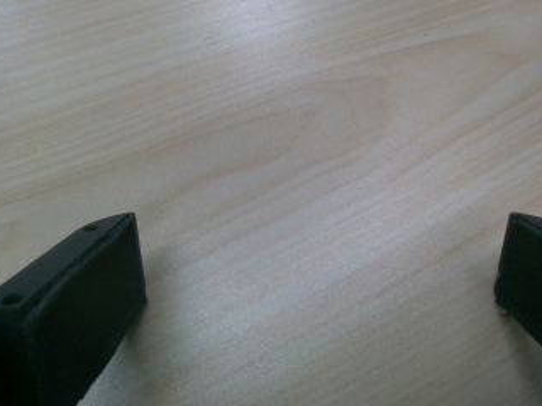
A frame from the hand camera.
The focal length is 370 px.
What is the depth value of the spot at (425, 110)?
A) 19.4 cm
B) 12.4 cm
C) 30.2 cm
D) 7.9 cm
B
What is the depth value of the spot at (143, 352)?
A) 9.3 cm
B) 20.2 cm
A
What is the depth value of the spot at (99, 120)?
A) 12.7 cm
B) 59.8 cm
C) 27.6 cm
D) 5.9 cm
A
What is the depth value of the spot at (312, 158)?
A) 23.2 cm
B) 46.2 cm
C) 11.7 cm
C
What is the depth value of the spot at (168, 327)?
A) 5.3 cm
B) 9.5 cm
B
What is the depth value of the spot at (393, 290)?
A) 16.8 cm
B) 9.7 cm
B
